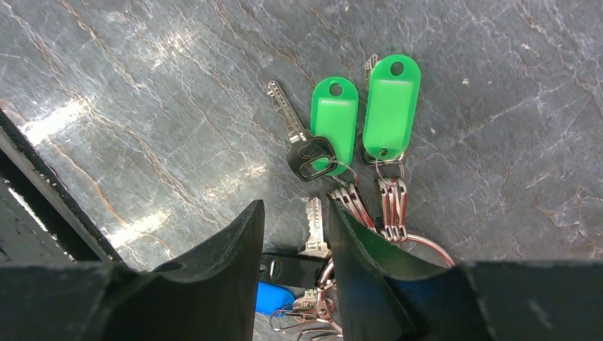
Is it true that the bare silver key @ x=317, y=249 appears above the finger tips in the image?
No
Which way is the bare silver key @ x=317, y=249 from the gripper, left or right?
Right
